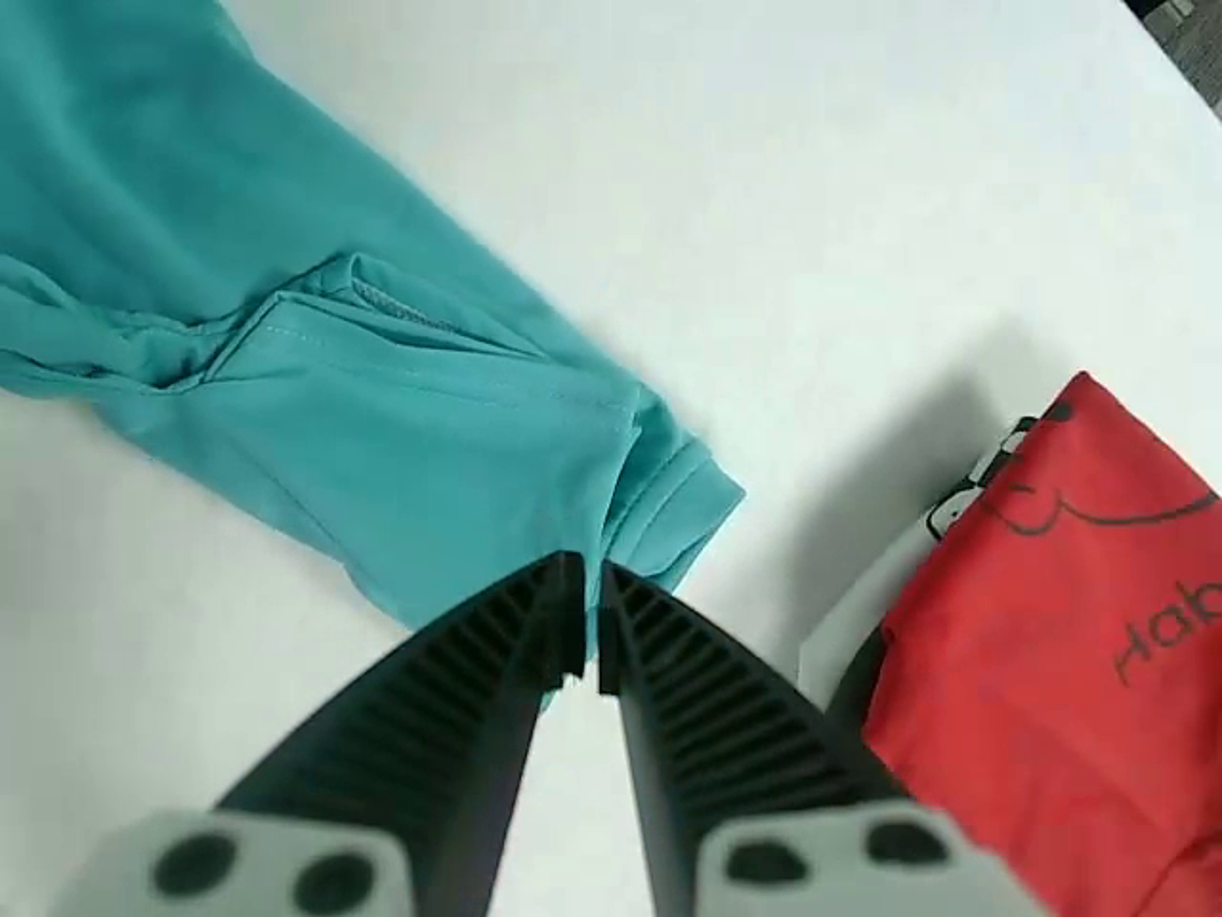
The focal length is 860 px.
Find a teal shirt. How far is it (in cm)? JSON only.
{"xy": [289, 342], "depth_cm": 26.8}
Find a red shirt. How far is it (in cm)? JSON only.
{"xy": [1070, 648], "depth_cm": 26.9}
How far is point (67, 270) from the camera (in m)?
0.260
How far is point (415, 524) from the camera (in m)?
0.277
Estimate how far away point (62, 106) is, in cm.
26.0
